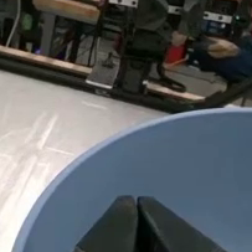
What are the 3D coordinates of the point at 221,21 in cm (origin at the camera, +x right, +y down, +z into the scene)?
(13.5, -14.9, 59.2)

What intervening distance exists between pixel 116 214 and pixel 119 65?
69.2cm

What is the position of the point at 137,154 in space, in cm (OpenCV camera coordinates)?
(0.3, 0.9, 12.6)

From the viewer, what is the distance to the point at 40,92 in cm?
68.3

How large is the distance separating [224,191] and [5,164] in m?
0.346

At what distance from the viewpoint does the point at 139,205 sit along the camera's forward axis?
0.100 metres

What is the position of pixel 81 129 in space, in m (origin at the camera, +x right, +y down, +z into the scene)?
(-0.066, 0.006, 0.583)

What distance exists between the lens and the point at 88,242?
3.00 inches

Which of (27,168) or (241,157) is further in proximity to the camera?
(27,168)

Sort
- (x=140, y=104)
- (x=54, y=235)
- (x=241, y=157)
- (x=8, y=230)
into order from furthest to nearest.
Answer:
1. (x=140, y=104)
2. (x=8, y=230)
3. (x=241, y=157)
4. (x=54, y=235)

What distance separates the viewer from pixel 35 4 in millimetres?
2117

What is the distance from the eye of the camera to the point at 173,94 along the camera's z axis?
82.5 cm

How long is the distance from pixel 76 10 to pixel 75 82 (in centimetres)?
145.0

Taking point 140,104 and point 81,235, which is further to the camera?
point 140,104

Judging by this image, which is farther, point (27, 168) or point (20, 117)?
point (20, 117)

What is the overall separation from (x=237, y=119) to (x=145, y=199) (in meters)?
0.050

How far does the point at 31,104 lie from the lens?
0.621m

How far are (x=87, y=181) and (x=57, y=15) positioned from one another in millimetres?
2326

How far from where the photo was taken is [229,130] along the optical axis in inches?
5.39

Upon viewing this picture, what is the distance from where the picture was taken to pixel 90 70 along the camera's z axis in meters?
0.863

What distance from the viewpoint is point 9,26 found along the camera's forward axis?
2.762m

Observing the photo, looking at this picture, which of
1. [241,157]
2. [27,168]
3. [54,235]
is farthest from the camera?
[27,168]

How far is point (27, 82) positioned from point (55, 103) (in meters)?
0.098
